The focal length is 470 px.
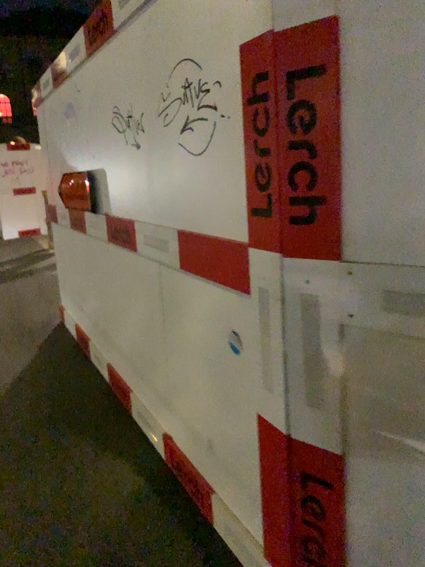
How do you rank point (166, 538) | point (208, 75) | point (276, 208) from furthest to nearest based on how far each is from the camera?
point (166, 538) > point (208, 75) > point (276, 208)

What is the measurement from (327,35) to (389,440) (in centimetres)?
90

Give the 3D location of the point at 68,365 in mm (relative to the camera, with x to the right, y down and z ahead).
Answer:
(-1056, 651, 3506)

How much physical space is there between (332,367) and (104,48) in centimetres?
189

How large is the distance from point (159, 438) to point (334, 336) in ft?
4.87

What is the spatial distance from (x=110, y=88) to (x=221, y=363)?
4.69ft

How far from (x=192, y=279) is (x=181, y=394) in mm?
570

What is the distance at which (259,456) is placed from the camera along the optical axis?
1479mm

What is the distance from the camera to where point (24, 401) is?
299cm

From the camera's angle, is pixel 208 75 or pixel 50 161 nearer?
pixel 208 75

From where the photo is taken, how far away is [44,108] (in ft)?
13.0

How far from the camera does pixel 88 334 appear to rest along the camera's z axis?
11.9ft

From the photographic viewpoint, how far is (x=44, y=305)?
189 inches

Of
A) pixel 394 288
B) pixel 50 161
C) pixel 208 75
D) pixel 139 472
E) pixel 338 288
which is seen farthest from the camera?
pixel 50 161

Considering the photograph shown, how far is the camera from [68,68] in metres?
2.76

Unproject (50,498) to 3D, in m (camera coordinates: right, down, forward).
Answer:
(-0.70, 0.96, 2.06)

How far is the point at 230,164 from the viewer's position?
1.35m

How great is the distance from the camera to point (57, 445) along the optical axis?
8.11 feet

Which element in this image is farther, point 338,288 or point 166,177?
point 166,177

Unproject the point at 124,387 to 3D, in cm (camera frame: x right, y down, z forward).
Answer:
(-53, 67, 288)

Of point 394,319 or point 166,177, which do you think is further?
point 166,177

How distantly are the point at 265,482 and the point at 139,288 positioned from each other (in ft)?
3.75

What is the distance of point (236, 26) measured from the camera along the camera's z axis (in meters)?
1.22
